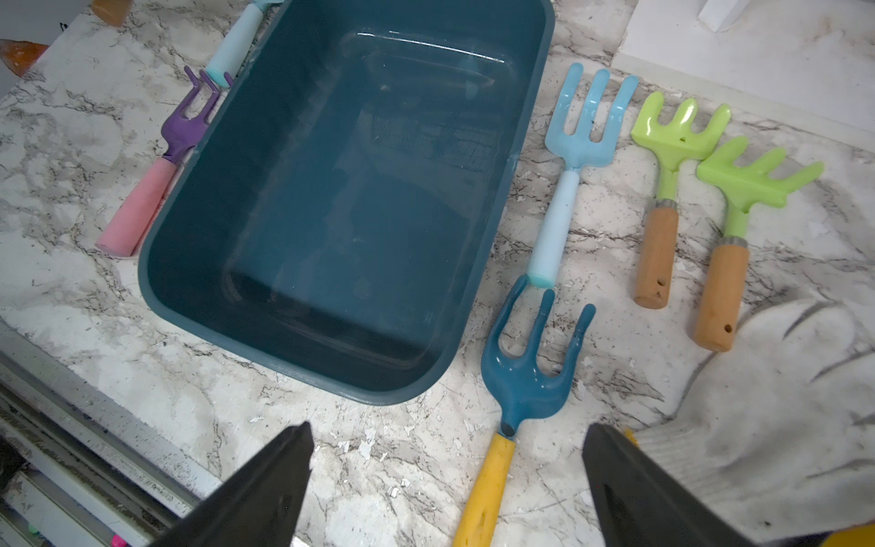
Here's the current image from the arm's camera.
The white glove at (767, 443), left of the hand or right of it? Right.
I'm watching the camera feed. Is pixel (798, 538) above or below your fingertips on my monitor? Below.
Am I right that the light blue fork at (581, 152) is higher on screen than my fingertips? Yes.
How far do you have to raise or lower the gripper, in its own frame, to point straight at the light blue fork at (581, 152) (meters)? Up: 0.052 m.
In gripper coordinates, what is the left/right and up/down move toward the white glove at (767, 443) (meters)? Right: 0.226 m; down: 0.106 m.
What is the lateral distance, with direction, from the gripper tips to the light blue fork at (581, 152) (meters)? Right: 0.130 m.
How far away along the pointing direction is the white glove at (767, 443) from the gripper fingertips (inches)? 3.1 in.
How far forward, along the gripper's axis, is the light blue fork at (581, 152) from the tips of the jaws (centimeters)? 24.1 cm.
